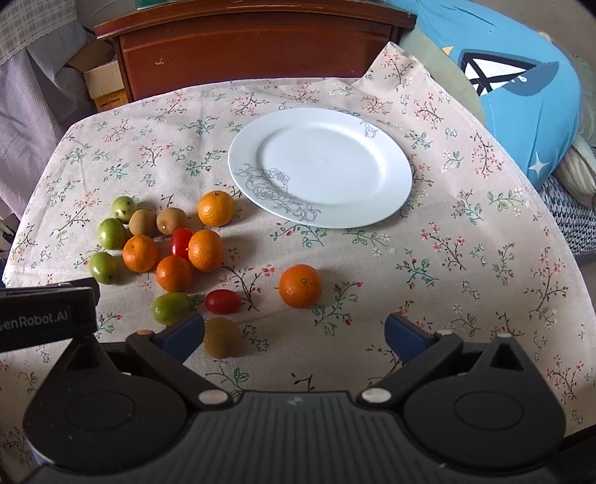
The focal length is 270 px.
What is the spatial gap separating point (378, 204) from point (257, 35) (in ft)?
1.031

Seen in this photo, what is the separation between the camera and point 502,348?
68 mm

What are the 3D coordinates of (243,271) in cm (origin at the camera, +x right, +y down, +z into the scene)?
(-4.2, 1.7, 22.7)

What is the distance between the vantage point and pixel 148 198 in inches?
10.40

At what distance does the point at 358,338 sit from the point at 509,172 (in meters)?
0.234

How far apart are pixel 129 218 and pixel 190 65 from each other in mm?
284

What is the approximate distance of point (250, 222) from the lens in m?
0.252

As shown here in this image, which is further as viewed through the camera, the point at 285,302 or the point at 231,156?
the point at 231,156

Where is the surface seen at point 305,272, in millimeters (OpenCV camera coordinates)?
(8, 16, 201)

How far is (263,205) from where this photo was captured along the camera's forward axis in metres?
0.247

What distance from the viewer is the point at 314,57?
368 mm

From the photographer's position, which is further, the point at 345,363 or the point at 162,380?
the point at 345,363

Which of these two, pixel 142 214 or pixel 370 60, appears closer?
pixel 142 214

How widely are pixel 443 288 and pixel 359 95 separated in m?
0.328

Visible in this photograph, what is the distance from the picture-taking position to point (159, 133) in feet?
1.065

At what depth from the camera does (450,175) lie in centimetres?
30.5

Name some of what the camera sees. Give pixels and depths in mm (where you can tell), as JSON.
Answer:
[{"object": "white plate", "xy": [320, 167], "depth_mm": 296}, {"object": "blue cushion", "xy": [521, 85]}]

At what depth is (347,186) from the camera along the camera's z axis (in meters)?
0.283
